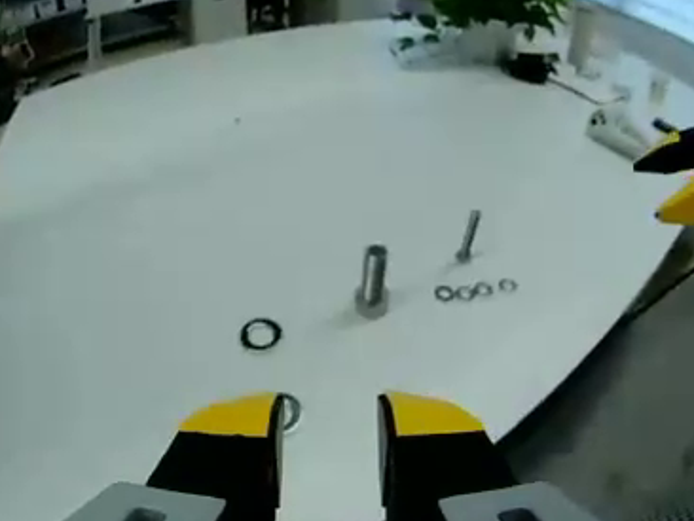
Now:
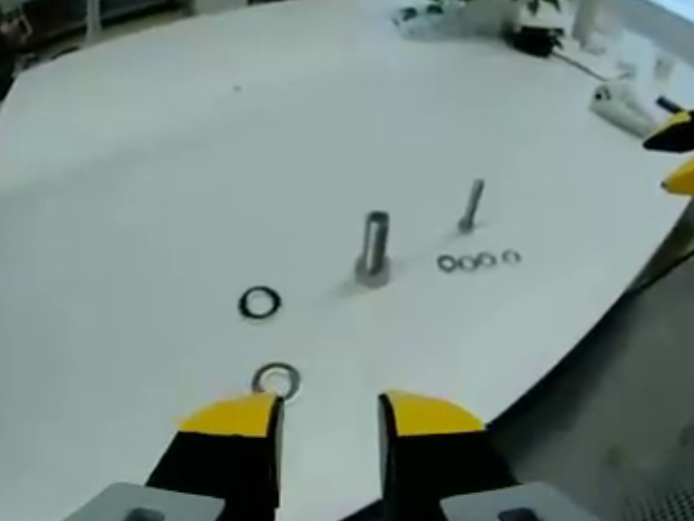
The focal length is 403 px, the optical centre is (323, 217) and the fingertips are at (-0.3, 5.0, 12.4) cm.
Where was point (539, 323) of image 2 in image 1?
[536, 350]
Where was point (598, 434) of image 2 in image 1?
[599, 459]
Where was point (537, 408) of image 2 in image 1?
[537, 434]
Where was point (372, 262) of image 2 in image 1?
[371, 293]
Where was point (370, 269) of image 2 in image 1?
[369, 301]
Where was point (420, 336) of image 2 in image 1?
[418, 365]
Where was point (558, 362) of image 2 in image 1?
[557, 386]
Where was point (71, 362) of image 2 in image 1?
[74, 387]
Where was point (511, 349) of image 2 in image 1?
[509, 376]
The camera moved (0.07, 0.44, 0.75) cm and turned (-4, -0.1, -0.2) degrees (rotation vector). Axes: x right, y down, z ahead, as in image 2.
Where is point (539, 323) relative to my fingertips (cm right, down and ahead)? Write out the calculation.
Match in image 1: (536, 350)
Lens distortion: too large to triangulate
Estimated depth ≈ 30.4 cm
Right of the camera ≈ 18.7 cm
Down from the camera ≈ 9.1 cm
From the fingertips = (right, down, depth) − fingertips = (18.7, 9.1, 30.4) − (-0.3, 5.0, 12.4) = (19.0, 4.1, 18.0) cm
Between the fingers? no
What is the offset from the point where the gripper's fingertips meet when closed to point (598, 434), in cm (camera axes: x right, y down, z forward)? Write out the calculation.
Match in image 1: (599, 459)
Lens distortion: too large to triangulate
Estimated depth ≈ 22.5 cm
Right of the camera ≈ 21.4 cm
Down from the camera ≈ 17.0 cm
From the fingertips = (right, down, depth) − fingertips = (21.4, 17.0, 22.5) − (-0.3, 5.0, 12.4) = (21.7, 12.0, 10.1) cm
Between the fingers? no
